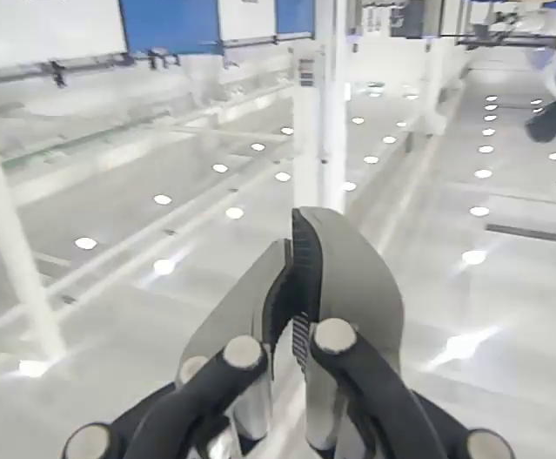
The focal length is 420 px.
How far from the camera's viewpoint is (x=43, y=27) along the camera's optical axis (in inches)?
123.69

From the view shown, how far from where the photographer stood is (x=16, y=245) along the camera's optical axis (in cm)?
348.3

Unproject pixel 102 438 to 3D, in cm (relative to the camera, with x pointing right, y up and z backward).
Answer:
(-3.1, -3.8, -7.4)

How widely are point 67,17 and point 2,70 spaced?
2.235 ft

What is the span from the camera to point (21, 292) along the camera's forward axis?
3.650 m

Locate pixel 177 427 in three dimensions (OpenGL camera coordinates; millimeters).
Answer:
(-17, -36, -74)

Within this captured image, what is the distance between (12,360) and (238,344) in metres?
5.344

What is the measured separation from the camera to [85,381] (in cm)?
430.7

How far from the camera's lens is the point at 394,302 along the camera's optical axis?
10.1 centimetres

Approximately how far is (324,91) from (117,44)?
2.678 metres

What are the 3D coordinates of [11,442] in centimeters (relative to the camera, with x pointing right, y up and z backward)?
(-245.0, -198.8, -374.2)

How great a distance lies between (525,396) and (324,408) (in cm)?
479.0

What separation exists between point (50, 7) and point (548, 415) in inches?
215.24

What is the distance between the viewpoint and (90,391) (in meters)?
4.219

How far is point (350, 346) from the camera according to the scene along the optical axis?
0.086 meters

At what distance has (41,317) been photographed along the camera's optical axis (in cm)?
380.2

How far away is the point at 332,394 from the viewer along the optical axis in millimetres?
85
